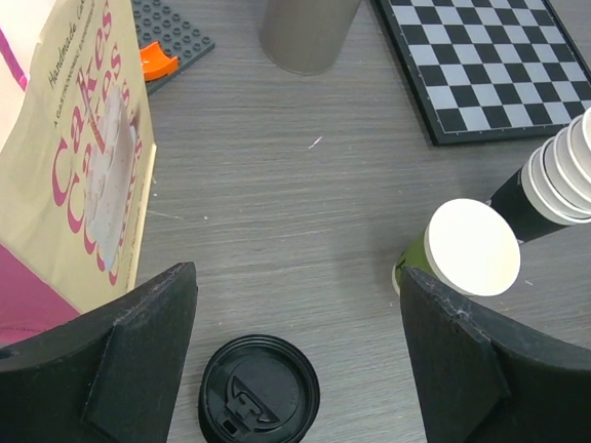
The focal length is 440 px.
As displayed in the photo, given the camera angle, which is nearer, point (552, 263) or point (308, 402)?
point (308, 402)

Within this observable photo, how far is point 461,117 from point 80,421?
1.874 feet

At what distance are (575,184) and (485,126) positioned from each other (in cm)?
20.0

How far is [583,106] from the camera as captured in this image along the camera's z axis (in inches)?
24.64

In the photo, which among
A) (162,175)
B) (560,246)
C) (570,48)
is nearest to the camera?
(162,175)

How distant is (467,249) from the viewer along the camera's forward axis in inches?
14.80

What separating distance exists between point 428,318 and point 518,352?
4.2 cm

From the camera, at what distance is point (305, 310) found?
0.437m

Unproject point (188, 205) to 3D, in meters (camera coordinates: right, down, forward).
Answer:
(-0.109, -0.016, 0.454)

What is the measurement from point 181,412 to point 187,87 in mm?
345

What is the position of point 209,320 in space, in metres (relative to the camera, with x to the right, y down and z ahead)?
(-0.079, 0.092, 0.413)

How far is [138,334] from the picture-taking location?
9.8 cm

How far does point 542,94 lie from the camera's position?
2.012 ft

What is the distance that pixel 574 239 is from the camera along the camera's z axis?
548 mm

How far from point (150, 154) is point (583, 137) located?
1.308ft

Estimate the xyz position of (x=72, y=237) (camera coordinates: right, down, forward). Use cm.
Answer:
(-12.0, 0.9, 24.0)

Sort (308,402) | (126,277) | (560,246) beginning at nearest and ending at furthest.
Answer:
(308,402) → (126,277) → (560,246)

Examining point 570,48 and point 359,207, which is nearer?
point 359,207

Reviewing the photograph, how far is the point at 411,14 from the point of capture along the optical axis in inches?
24.38

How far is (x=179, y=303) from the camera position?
130 millimetres

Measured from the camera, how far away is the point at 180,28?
1.749 feet

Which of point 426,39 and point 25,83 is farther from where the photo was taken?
point 426,39

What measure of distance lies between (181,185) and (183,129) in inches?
2.69
